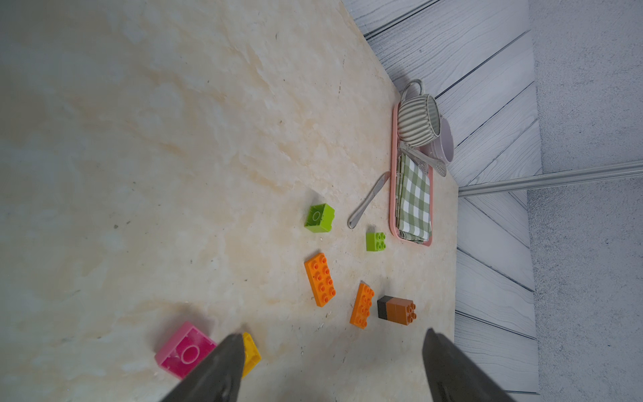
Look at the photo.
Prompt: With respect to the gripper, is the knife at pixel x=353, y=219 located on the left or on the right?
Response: Should be right.

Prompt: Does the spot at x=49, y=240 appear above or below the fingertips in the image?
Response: The spot at x=49, y=240 appears above the fingertips in the image.

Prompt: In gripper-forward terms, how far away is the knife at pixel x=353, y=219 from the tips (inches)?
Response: 11 in more.

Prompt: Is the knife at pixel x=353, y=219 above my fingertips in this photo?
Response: Yes.

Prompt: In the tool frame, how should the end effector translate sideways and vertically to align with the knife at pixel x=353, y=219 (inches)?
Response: You'd move 2 in to the right and 4 in down.

